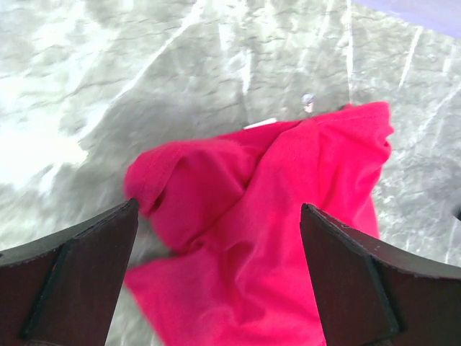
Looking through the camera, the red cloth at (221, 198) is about 7 inches away.
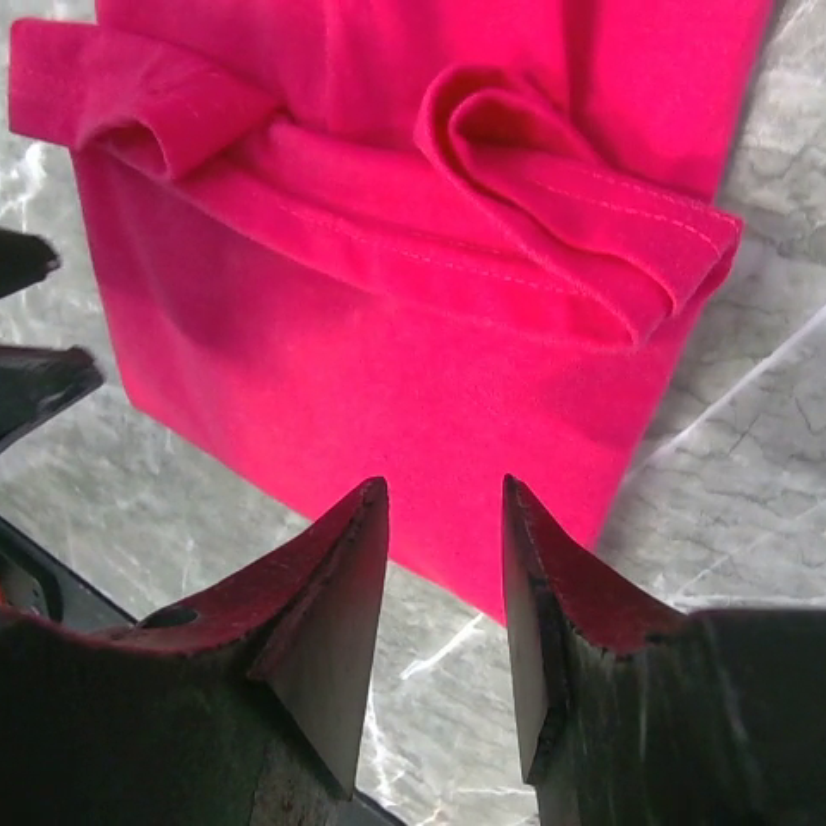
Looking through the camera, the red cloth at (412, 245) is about 7 inches away.
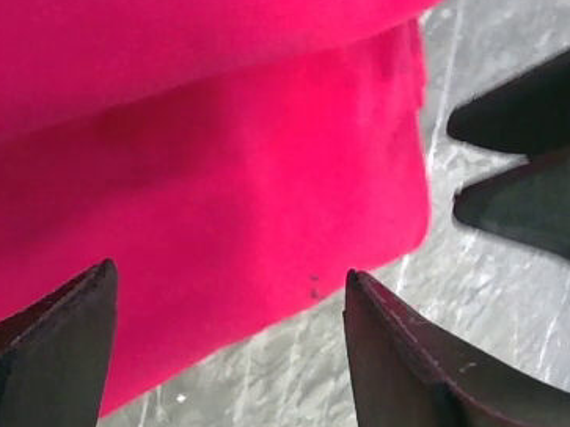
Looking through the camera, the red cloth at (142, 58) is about 6 inches away.
